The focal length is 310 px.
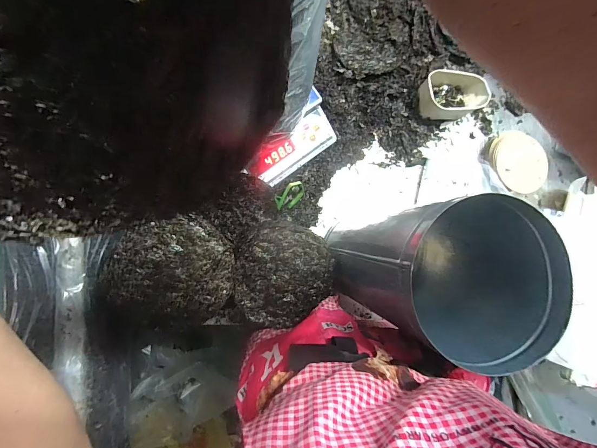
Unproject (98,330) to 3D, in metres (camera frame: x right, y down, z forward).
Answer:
(-0.372, 0.197, 0.563)

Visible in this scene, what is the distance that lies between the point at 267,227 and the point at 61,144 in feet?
1.685

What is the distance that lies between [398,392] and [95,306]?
53.3cm

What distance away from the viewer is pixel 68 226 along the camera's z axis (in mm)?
172

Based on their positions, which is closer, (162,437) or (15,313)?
(15,313)

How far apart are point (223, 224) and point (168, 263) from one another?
22.4 centimetres

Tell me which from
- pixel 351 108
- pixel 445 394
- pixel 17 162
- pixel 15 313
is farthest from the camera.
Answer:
pixel 351 108

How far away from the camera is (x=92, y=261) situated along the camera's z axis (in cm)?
55.6

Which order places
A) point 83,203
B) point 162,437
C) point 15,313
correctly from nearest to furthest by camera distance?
1. point 83,203
2. point 15,313
3. point 162,437

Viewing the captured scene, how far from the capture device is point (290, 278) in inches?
24.91

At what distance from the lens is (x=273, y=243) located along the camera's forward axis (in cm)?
62.3

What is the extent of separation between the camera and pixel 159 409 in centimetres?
110.8

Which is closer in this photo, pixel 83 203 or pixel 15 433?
pixel 83 203

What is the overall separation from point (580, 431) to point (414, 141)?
110.2 centimetres

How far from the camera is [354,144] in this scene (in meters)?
0.821

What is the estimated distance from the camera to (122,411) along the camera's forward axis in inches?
23.67

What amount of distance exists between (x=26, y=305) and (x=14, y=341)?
416 mm

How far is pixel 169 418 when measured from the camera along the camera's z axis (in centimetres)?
114.5

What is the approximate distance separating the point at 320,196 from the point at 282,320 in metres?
0.333

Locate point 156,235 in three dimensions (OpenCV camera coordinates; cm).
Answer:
(-24.1, 1.8, 51.4)

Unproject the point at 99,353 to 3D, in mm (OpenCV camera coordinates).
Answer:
(-370, 240, 562)

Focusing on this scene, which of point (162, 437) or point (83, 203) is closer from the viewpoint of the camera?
point (83, 203)

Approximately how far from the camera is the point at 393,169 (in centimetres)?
85.8
